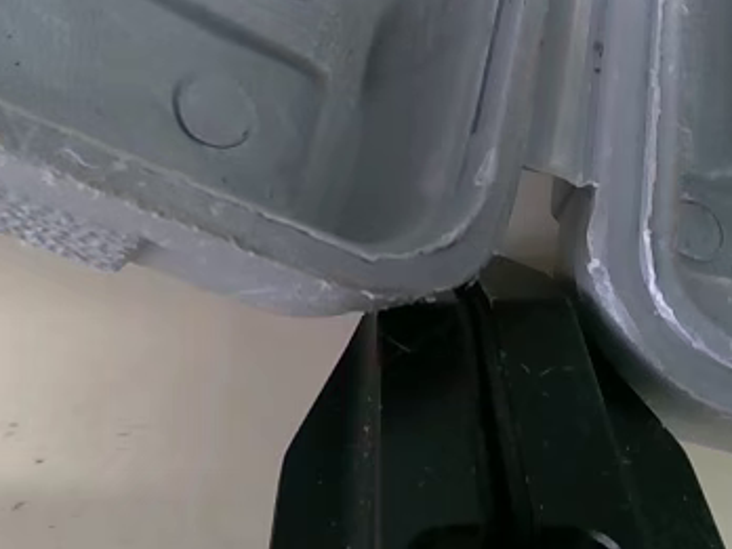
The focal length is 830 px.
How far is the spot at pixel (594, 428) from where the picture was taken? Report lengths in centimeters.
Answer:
approximately 6.6 cm
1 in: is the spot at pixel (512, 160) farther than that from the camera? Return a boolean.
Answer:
true
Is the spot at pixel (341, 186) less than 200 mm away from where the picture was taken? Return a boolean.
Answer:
true
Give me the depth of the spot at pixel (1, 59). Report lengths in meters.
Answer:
approximately 0.076 m
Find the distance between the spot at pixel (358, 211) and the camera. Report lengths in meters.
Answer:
approximately 0.078 m
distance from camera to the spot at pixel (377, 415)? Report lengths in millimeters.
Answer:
approximately 66 mm
